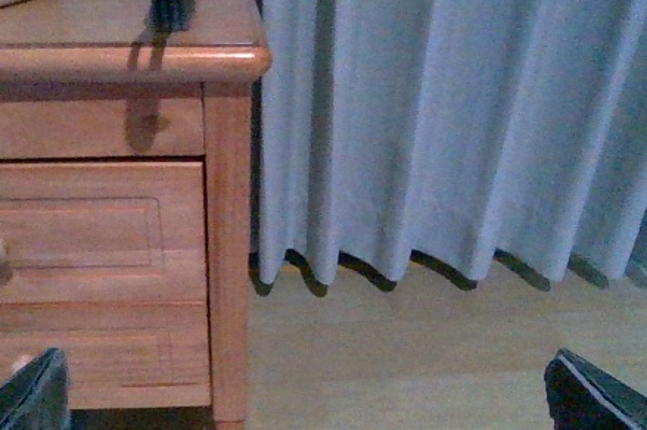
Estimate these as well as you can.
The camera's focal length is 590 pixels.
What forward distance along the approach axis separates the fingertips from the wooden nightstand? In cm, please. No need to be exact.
37cm
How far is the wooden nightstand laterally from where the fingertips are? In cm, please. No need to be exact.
Left: 21cm
